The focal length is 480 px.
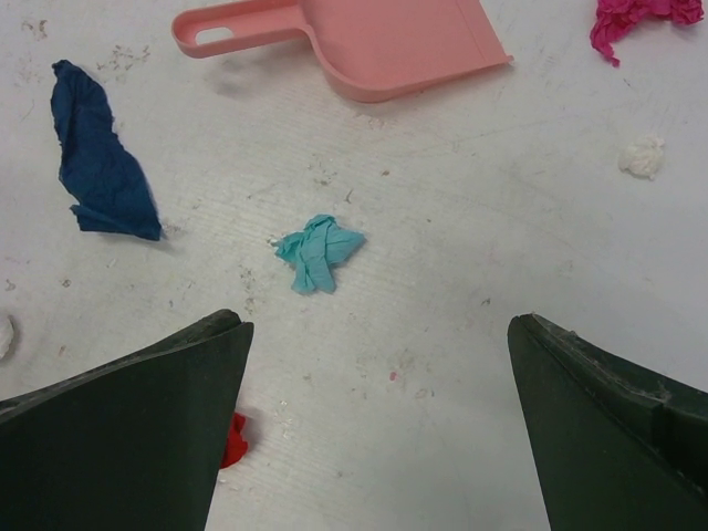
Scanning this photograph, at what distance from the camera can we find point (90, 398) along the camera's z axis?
8.0 centimetres

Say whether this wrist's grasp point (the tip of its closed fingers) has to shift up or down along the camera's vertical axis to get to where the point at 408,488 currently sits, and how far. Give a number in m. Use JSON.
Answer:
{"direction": "down", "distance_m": 0.116}

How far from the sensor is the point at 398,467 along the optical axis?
288 mm

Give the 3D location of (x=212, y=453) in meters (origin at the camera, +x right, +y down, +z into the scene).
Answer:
(-0.035, 0.047, 0.123)

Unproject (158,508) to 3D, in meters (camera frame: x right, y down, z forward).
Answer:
(-0.037, 0.047, 0.094)

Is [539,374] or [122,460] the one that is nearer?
[122,460]

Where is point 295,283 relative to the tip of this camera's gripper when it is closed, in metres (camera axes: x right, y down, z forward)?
(-0.042, -0.007, 0.152)

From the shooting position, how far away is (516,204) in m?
0.308

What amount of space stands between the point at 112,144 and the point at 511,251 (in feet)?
0.897

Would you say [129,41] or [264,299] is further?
[129,41]

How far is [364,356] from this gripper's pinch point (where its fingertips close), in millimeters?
156

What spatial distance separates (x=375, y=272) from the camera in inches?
12.13

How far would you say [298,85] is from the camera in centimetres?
33.3

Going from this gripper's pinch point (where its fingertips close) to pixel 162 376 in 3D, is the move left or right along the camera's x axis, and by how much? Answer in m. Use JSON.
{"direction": "left", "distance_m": 0.044}

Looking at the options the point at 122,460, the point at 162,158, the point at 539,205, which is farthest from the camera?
the point at 162,158

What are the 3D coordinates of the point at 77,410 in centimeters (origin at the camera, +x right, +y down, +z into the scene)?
(-4.1, 2.2, 7.4)

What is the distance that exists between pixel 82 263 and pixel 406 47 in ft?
0.858

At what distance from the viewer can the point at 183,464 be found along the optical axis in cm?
10.5

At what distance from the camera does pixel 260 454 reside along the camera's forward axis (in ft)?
0.972

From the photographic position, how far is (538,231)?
0.996ft

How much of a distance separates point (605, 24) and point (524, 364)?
29.4 centimetres

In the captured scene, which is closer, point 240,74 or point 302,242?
point 302,242

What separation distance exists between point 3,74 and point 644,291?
1.510 feet

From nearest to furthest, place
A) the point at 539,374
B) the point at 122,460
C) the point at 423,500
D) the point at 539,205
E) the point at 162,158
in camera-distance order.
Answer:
the point at 122,460
the point at 539,374
the point at 423,500
the point at 539,205
the point at 162,158

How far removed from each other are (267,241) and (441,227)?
0.373 feet

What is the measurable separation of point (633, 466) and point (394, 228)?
0.245 metres

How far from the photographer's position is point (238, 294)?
31.3cm
